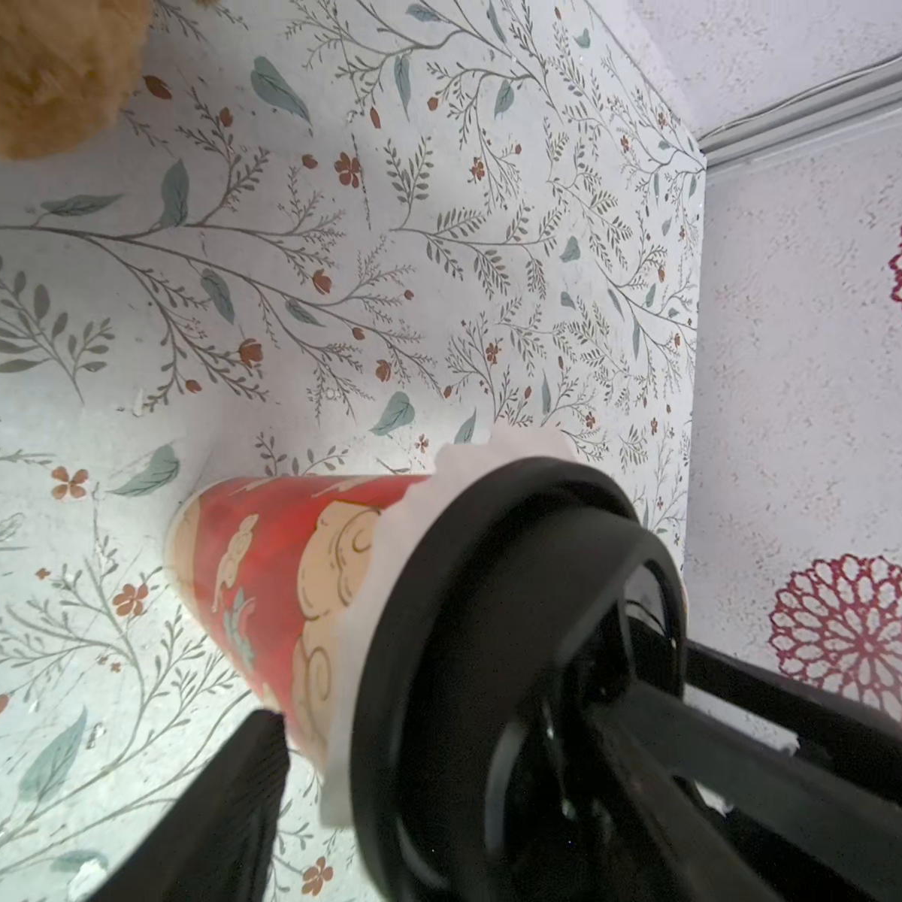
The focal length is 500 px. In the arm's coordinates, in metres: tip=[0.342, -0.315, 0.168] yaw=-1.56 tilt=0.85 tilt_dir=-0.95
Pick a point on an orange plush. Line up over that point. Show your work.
Orange plush: at (20, 73)
Going straight down, the gripper lands at: (439, 732)
Offset right in the image ≈ -0.052 m
Offset up in the image ≈ 0.141 m
Image right, in the arm's axes = (cos(yaw), sin(yaw)) = (cos(-1.56), sin(-1.56)) = (0.011, -1.000)
Image up, in the arm's axes = (-sin(yaw), cos(yaw)) = (1.000, 0.011)
Move = offset right × image right + offset up × image up = -0.052 × (0.011, -1.000) + 0.141 × (1.000, 0.011) = (0.140, 0.054) m
Target = tip + move = (0.342, -0.315) + (0.140, 0.054) = (0.482, -0.261) m
Distance to move = √(0.140² + 0.054²) = 0.150 m
Lined up to begin with (within 0.02 m)? 0.150 ≥ 0.02, so no
